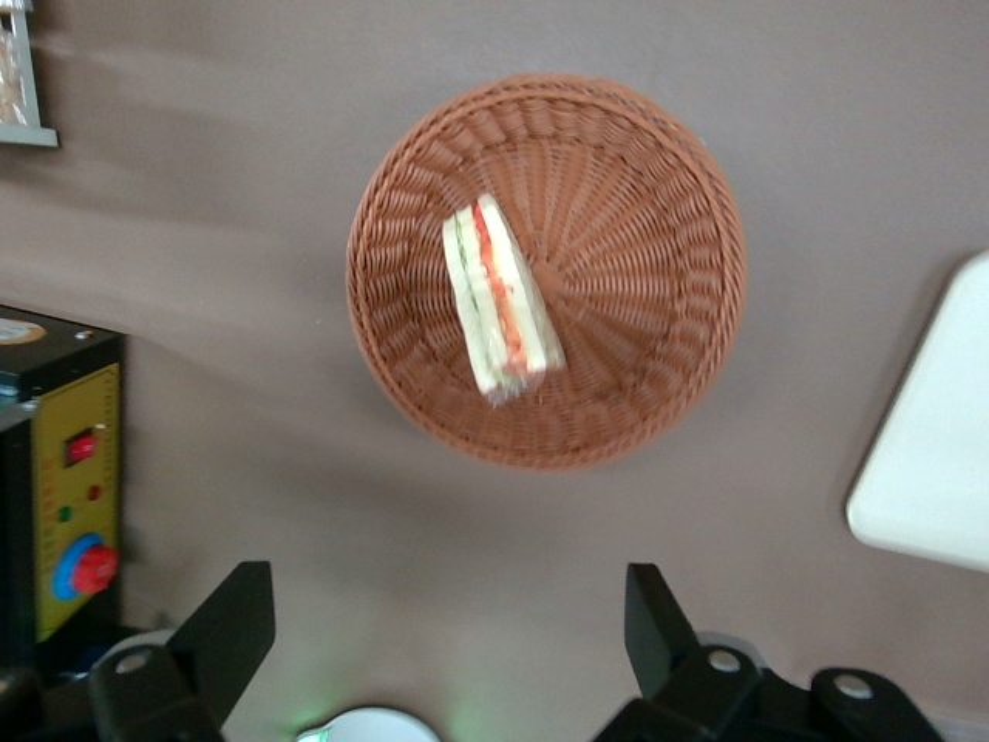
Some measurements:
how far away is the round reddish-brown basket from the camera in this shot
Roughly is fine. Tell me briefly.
Looks like 46 centimeters.
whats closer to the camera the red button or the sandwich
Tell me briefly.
The sandwich, I think.
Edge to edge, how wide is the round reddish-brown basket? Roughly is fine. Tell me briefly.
Best guess: 29 centimeters.
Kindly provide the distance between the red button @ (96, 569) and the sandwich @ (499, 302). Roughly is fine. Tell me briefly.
Close to 44 centimeters.
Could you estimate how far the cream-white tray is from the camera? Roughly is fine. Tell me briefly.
The depth is 52 centimeters.
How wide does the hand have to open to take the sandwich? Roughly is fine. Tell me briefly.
6 centimeters
